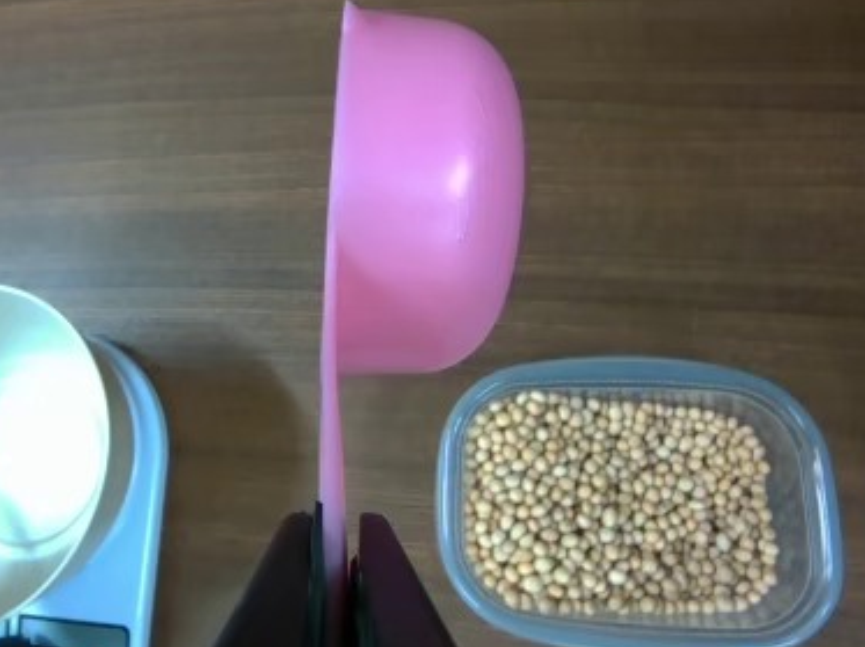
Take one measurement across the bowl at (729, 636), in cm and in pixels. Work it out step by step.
True span ≈ 15.9 cm
Edges: (437, 510), (836, 510)
Span in pixels = 836 - 437 = 399 px
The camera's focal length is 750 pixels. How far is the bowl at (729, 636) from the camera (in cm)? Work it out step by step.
Depth = focal length · true span / span in pixels = 750 · 15.9 / 399 = 29.9 cm
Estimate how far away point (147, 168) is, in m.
0.50
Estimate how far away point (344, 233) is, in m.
0.10
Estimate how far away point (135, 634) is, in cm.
39.6
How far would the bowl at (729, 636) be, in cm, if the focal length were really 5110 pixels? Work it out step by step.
Depth = focal length · true span / span in pixels = 5110 · 15.9 / 399 = 203.6 cm
